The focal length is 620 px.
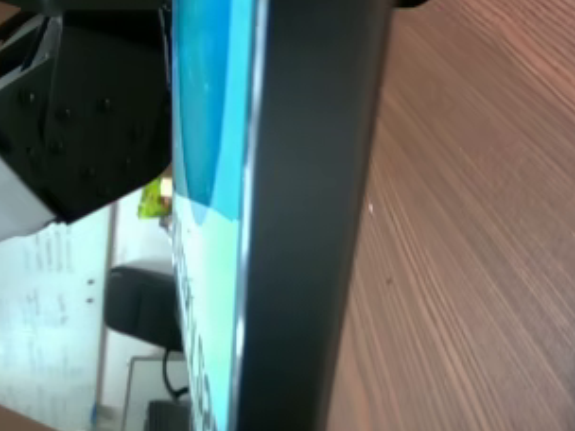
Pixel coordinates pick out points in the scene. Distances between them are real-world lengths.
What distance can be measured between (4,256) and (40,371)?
0.68 metres

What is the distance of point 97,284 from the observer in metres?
2.65

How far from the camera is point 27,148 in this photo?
0.769 feet

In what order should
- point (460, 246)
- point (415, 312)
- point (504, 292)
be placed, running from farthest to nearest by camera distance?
1. point (415, 312)
2. point (460, 246)
3. point (504, 292)

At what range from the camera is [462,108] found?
363 mm

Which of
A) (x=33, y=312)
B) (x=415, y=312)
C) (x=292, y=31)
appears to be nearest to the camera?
(x=292, y=31)

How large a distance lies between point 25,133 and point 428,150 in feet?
0.82

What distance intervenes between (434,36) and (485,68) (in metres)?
0.07

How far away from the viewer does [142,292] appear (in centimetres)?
256.1

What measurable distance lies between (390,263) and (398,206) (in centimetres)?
3.9

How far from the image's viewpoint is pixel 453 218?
1.174 ft

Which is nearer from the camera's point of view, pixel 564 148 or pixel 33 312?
pixel 564 148

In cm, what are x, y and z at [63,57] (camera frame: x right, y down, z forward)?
(-8.2, -5.8, 21.8)

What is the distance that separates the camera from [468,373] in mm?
326

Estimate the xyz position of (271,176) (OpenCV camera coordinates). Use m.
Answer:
(-0.001, -0.003, 0.045)

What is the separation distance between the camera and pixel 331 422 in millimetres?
497

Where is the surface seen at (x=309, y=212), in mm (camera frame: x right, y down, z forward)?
(1, 0, 45)

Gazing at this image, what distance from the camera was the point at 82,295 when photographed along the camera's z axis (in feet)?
8.74

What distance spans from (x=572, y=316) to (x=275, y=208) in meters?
0.25

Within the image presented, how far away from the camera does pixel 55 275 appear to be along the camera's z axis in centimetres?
258.1

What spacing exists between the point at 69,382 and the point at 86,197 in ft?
9.65

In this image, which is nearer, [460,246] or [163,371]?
[460,246]

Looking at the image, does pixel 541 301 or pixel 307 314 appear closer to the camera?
pixel 307 314
